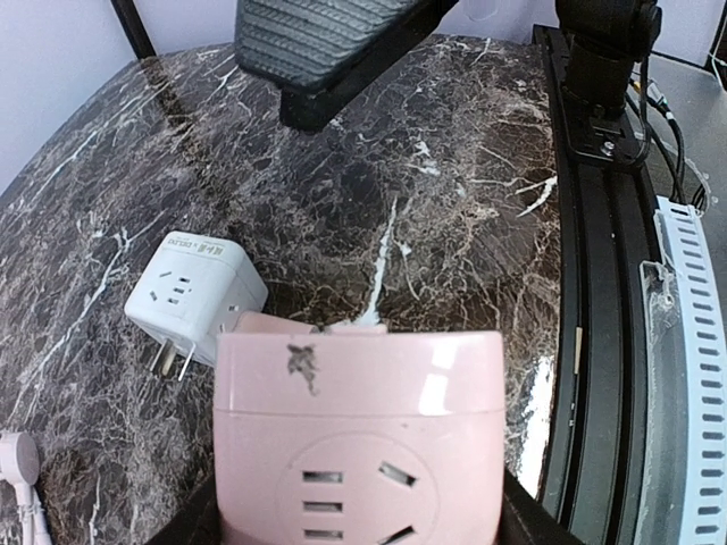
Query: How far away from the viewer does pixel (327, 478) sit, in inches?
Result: around 2.7 in
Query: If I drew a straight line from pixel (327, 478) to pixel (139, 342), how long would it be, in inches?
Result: around 8.7 in
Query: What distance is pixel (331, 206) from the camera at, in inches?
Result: around 11.0 in
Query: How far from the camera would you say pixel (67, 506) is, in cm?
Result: around 17.4 cm
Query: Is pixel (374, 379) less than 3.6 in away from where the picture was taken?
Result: yep
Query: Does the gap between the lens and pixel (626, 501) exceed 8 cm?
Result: yep
